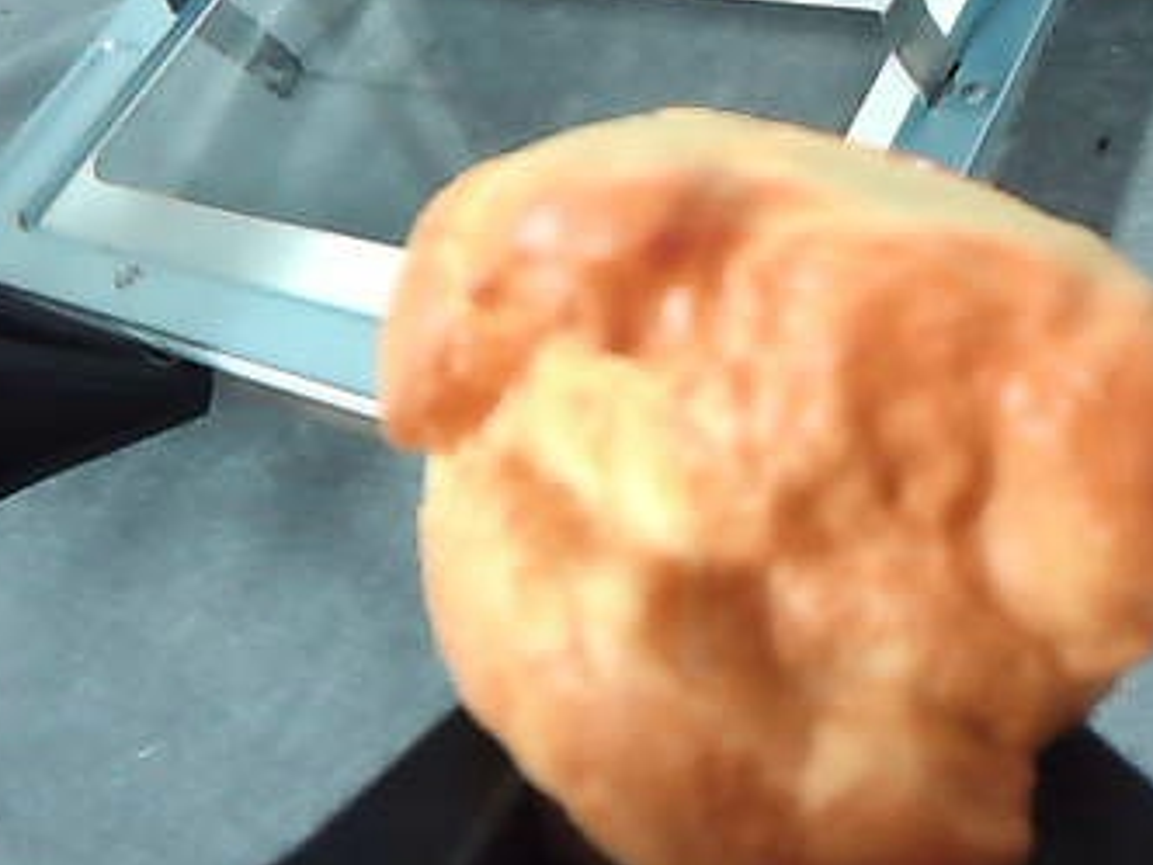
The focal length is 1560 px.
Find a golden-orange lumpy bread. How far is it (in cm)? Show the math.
Pixel: (835, 463)
Opposite edges: (406, 258), (1085, 706)
Span in the image = √((1085 − 406)² + (706 − 258)²) = 813 px
Actual span ≈ 4.5 cm
Distance = focal length × actual span / span in the image = 1560 × 4.5 / 813 = 8.6 cm
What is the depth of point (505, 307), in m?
0.085
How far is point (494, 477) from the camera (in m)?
0.086
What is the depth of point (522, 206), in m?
0.087
